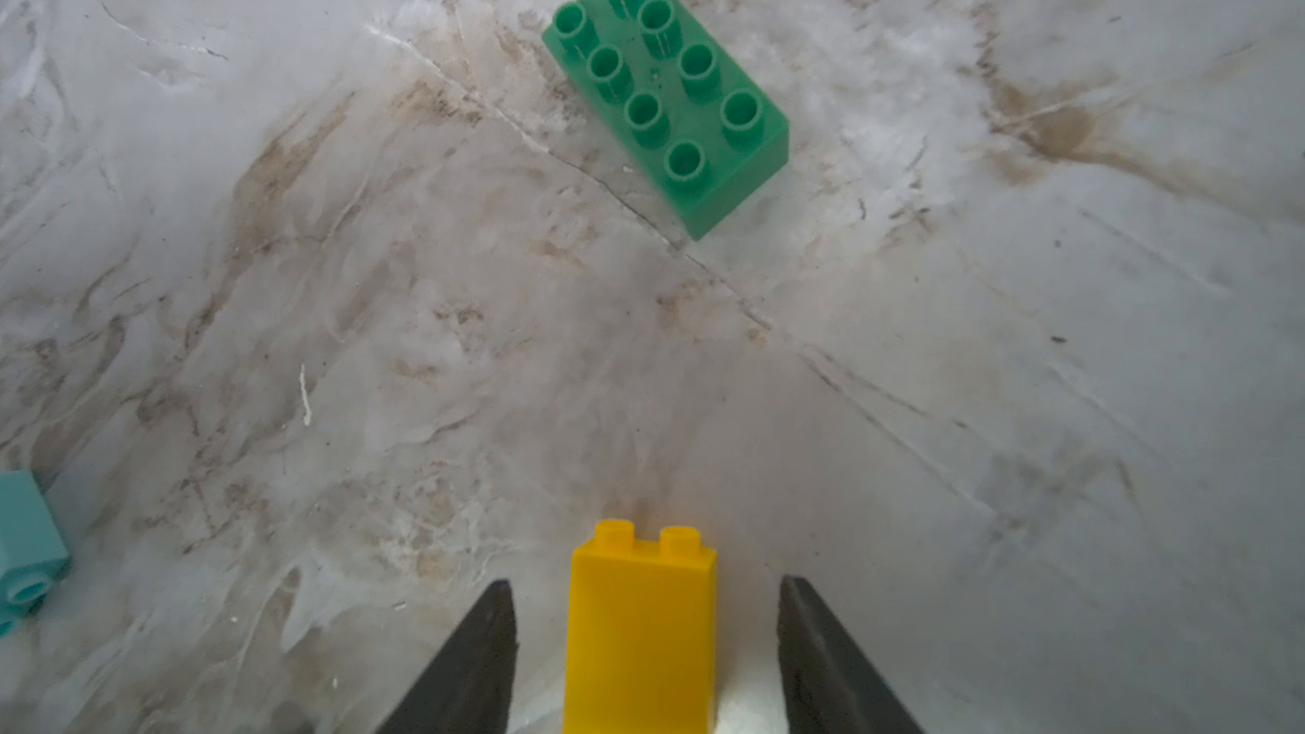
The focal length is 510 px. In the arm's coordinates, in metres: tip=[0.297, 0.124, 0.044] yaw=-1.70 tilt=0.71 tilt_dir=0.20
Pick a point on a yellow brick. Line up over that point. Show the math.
Yellow brick: at (642, 654)
Going straight down, the gripper lands at: (673, 582)
Error right in the image ≈ -0.007 m
Error up in the image ≈ -0.014 m
Image right, in the arm's axes = (cos(yaw), sin(yaw)) = (cos(-1.70), sin(-1.70)) = (-0.129, -0.992)
Image up, in the arm's axes = (-sin(yaw), cos(yaw)) = (0.992, -0.129)
Move = error right · image right + error up · image up = -0.007 · (-0.129, -0.992) + (-0.014) · (0.992, -0.129) = (-0.013, 0.009) m
New position = tip + move = (0.297, 0.124) + (-0.013, 0.009) = (0.284, 0.133) m
Length of the move = √((-0.013)² + 0.009²) = 0.016 m
Lined up before the move (within 0.02 m)? 0.016 < 0.02, so yes
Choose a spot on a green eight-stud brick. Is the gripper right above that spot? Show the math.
Green eight-stud brick: at (669, 89)
Going straight down, the gripper lands at: (673, 582)
Error right in the image ≈ 0.000 m
Error up in the image ≈ 0.106 m
Image right, in the arm's axes = (cos(yaw), sin(yaw)) = (cos(-1.70), sin(-1.70)) = (-0.129, -0.992)
Image up, in the arm's axes = (-sin(yaw), cos(yaw)) = (0.992, -0.129)
Move = error right · image right + error up · image up = 0.000 · (-0.129, -0.992) + 0.106 · (0.992, -0.129) = (0.105, -0.014) m
New position = tip + move = (0.297, 0.124) + (0.105, -0.014) = (0.402, 0.110) m
Length of the move = √(0.105² + (-0.014)²) = 0.106 m
Lined up (within 0.02 m)? 0.106 ≥ 0.02, so no
